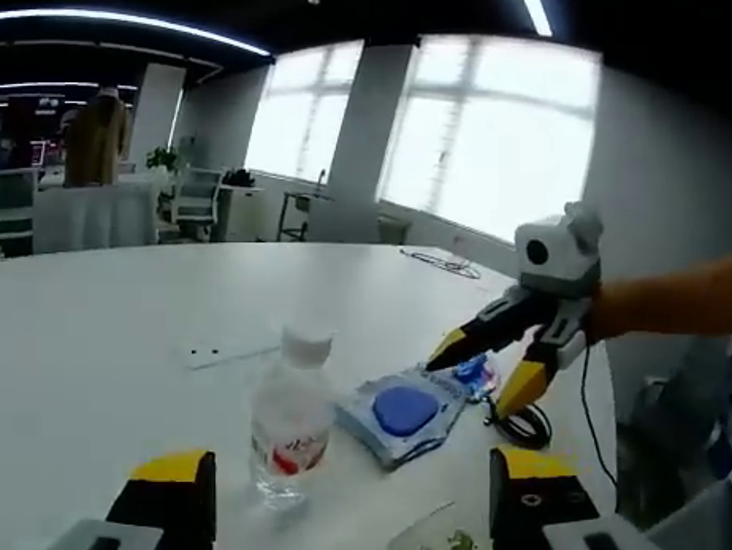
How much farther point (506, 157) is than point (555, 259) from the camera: 210 centimetres.
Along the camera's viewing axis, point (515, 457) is 9 centimetres out.
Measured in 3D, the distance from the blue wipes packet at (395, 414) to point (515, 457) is 33 centimetres.
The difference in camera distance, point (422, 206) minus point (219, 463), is 257 centimetres.
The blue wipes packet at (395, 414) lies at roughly 40 centimetres from the camera.
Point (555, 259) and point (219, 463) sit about 36 centimetres from each other.
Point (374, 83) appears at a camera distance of 298 centimetres.
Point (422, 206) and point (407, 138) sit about 67 centimetres from each other.
